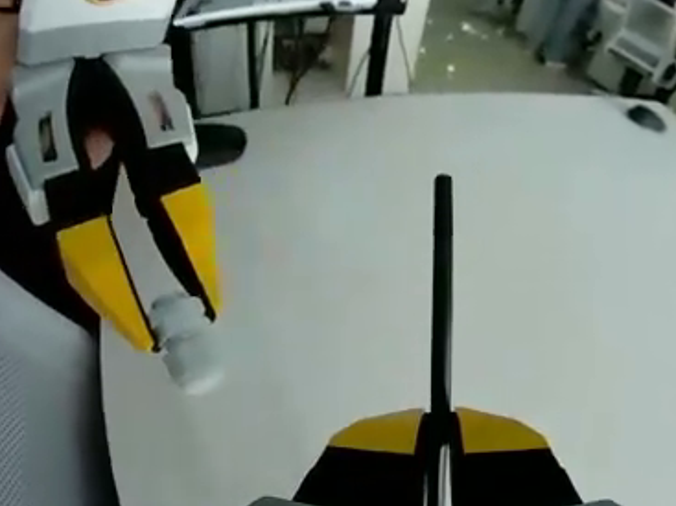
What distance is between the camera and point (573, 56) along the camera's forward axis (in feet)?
8.630

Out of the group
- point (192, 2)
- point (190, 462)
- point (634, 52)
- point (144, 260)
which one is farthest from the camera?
point (634, 52)

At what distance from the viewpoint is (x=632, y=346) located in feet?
0.908

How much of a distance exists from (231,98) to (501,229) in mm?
1671

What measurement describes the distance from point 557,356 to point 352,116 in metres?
0.387

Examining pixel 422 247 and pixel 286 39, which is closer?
pixel 422 247

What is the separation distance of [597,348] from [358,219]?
254 mm

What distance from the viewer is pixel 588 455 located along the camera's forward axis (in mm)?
218

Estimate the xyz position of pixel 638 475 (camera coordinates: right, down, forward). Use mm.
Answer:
(216, 184, 198)

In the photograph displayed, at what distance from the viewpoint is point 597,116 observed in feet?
1.934

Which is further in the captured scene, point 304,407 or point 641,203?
point 641,203

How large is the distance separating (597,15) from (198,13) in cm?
341.3

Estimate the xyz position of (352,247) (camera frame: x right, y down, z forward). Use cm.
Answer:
(1.3, -0.5, 35.1)

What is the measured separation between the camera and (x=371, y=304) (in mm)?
312

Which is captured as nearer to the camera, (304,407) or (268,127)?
(304,407)

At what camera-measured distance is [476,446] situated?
7.8 cm

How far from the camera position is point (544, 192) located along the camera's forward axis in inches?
16.53

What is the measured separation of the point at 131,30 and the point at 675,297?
518 mm

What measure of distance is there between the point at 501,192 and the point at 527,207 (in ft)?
0.114

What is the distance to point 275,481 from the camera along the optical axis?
0.720ft

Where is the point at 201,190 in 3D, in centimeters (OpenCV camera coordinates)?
(-5.4, -2.3, 14.4)

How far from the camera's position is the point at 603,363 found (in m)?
0.269

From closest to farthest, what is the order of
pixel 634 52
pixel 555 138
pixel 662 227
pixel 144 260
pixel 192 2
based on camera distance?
pixel 144 260, pixel 662 227, pixel 192 2, pixel 555 138, pixel 634 52
